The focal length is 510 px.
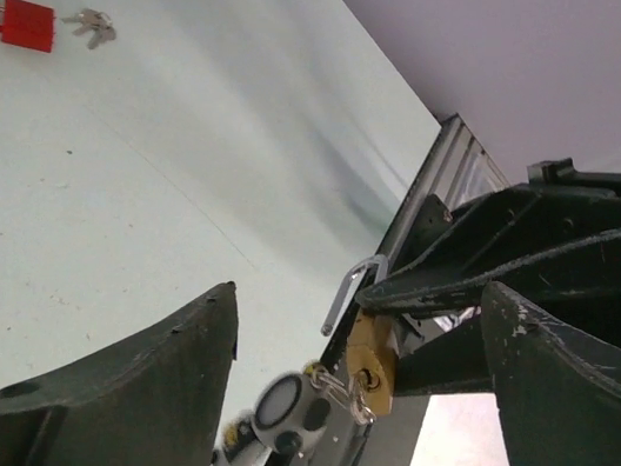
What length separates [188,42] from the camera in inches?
19.49

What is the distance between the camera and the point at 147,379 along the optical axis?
87 millimetres

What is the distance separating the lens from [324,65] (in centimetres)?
62.7

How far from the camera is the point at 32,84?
1.260 ft

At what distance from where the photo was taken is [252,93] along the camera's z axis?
0.526 m

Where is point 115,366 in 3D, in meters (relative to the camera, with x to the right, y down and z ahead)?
(-0.032, 0.022, 0.087)

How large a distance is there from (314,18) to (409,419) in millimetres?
494

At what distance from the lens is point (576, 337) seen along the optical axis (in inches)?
3.65

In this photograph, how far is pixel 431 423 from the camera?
513mm

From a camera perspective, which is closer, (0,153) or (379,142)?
(0,153)

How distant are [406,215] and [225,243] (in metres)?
0.256

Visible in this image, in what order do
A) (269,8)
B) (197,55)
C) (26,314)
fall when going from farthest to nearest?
(269,8) → (197,55) → (26,314)

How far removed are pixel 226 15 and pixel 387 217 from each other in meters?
0.283

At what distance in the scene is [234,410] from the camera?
391 mm

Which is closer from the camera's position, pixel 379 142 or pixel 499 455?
pixel 499 455

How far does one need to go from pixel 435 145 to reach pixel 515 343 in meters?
0.673

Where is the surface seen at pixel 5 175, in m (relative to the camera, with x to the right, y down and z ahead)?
(-0.198, -0.038, 0.350)
